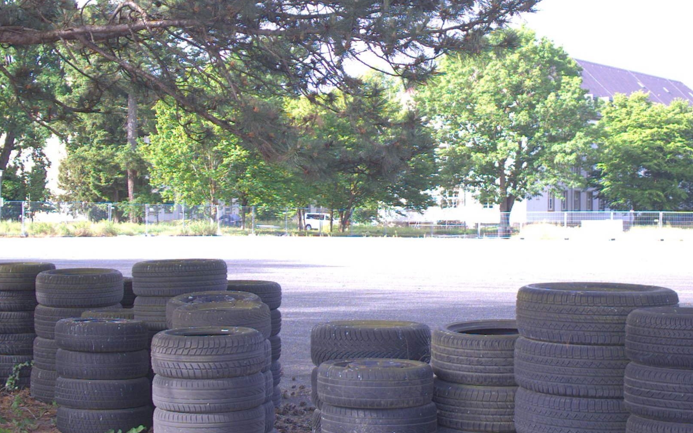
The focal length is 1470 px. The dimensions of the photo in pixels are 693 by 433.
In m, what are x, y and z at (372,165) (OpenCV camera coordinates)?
(0.19, -0.36, 10.49)

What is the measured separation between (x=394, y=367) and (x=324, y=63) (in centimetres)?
292

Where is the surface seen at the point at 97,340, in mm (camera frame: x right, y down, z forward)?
(-1570, 781, 9282)

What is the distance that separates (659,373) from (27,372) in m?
6.52

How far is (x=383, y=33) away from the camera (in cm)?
993

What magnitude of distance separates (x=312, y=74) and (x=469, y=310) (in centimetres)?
1133

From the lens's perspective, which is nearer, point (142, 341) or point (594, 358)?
point (594, 358)

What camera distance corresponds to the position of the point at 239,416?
7.87 metres

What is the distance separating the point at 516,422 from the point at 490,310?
1454cm

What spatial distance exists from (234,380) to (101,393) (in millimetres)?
1699

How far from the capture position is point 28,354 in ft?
37.2

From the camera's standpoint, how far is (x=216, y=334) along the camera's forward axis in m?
8.47

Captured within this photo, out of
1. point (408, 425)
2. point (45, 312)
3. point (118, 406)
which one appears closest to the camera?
point (408, 425)

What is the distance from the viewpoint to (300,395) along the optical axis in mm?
11574

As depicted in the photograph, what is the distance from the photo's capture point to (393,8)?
9.84 m

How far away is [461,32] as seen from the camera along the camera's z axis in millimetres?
10051

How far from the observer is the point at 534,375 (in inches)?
259

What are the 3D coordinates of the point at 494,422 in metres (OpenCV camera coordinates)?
(0.72, 0.99, 7.12)

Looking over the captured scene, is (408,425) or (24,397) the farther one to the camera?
(24,397)

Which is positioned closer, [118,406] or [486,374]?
[486,374]

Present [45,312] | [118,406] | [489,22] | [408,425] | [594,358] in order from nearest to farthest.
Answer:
[594,358] → [408,425] → [118,406] → [489,22] → [45,312]

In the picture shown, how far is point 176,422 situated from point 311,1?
3.83m

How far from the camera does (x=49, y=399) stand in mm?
10964
